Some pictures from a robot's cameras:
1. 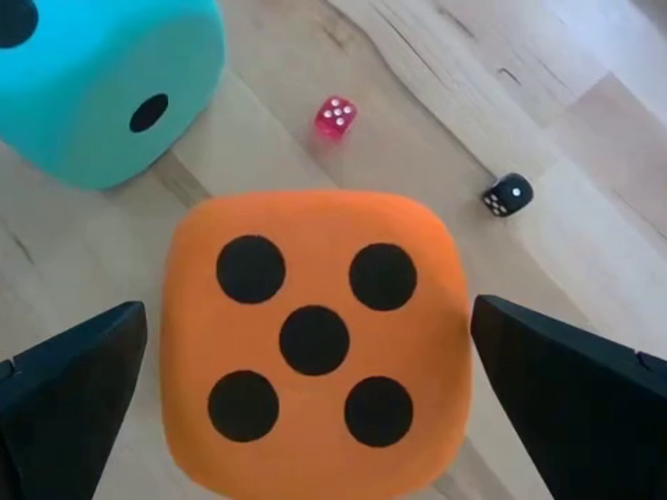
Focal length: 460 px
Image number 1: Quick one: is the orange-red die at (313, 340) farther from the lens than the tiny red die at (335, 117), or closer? closer
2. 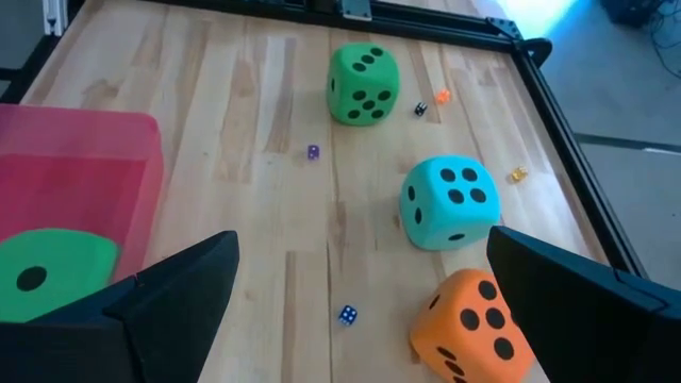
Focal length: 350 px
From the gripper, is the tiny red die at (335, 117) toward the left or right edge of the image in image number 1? right
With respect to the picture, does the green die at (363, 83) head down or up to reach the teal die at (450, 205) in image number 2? down
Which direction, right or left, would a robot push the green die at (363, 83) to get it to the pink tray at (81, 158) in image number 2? left
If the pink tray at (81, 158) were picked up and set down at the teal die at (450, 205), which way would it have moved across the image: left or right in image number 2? right
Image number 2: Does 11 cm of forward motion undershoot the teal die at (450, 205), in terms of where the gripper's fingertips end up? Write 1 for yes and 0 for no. 1
